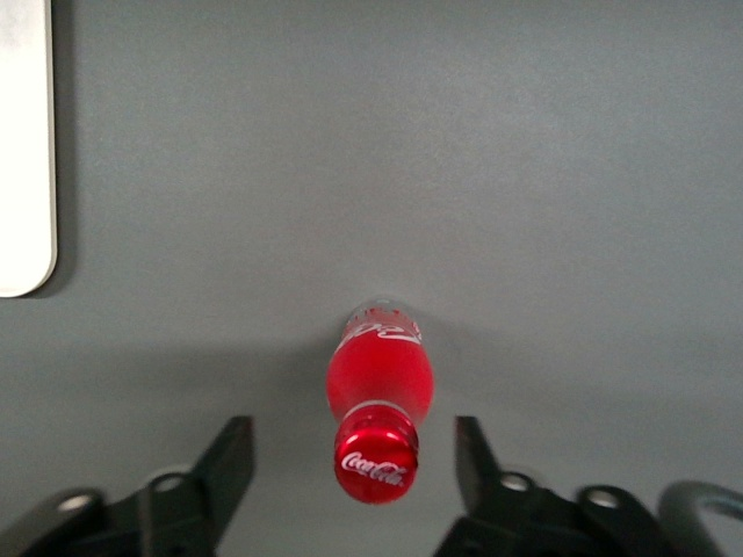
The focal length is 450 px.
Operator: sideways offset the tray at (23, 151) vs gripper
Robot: left by 0.235 m
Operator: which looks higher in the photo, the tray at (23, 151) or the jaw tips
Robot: the tray at (23, 151)
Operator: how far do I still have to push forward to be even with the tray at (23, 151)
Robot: 0.167 m
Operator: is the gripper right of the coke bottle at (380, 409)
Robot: no
